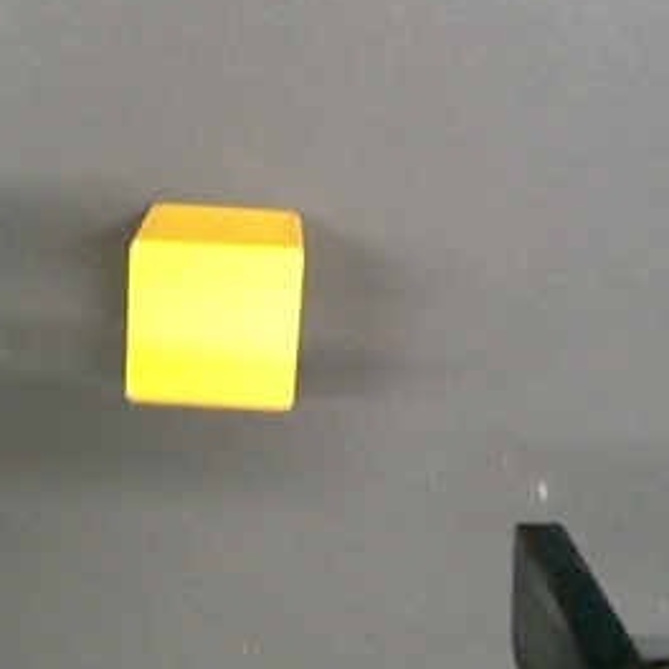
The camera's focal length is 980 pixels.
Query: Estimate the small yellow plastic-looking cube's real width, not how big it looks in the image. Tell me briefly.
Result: Looks like 4.9cm.
